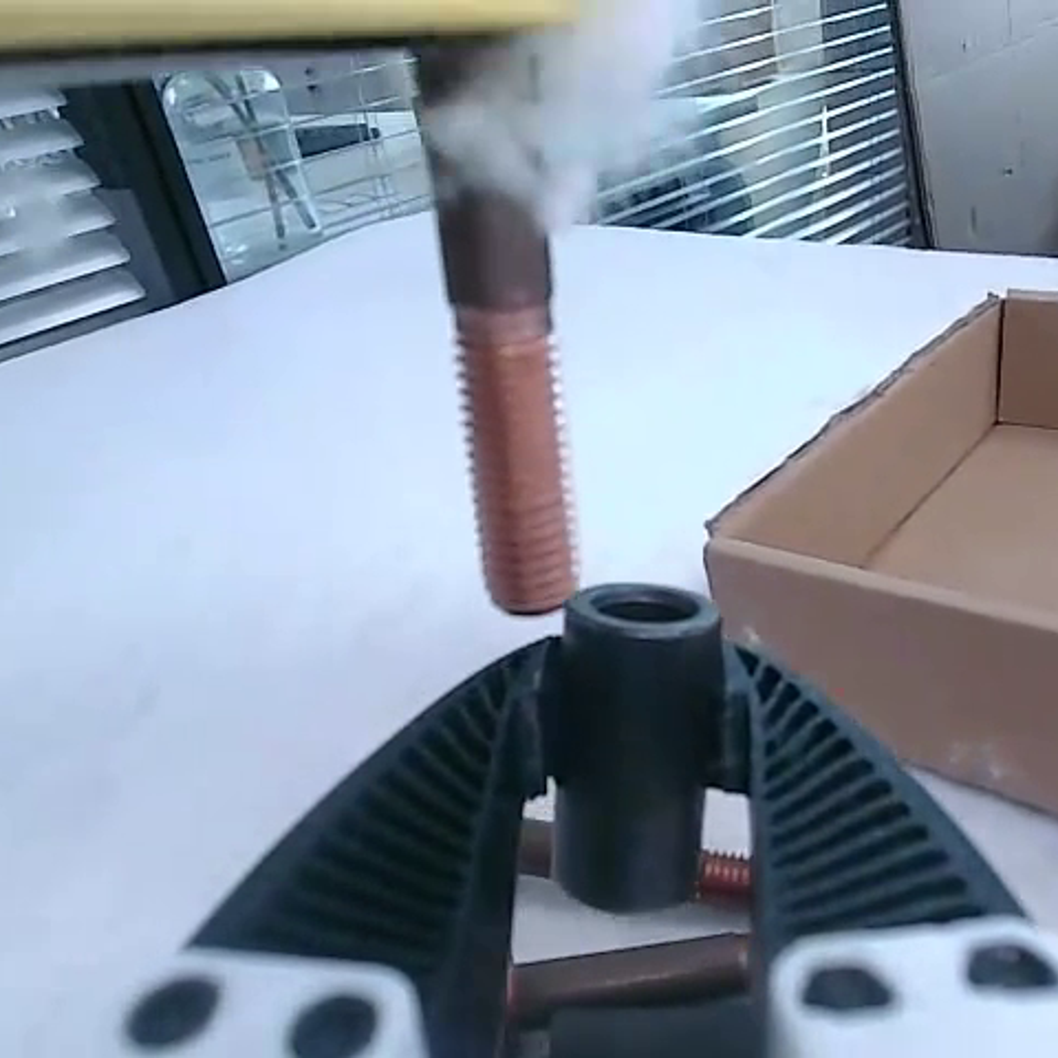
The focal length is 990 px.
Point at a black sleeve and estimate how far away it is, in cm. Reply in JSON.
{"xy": [635, 748], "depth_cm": 11.5}
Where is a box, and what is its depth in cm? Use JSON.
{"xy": [1003, 640], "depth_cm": 16.9}
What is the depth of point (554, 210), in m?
0.084
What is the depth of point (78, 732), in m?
0.257
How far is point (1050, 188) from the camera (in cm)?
125.1
